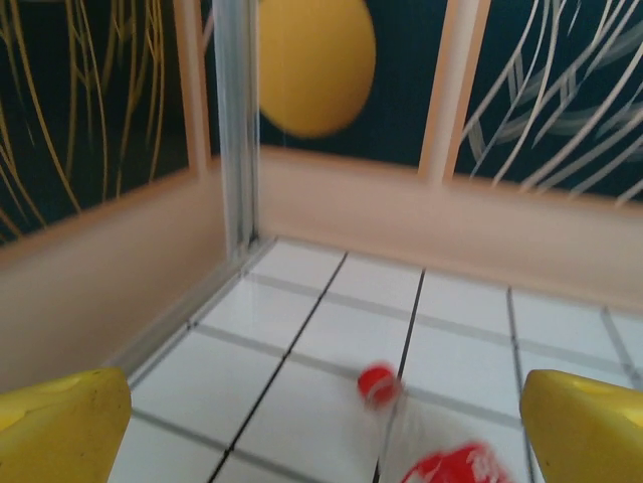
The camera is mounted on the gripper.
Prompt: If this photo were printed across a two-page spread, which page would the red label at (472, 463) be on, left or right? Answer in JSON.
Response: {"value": "right"}

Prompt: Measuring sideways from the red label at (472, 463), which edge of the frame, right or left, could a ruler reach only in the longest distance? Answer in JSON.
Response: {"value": "left"}

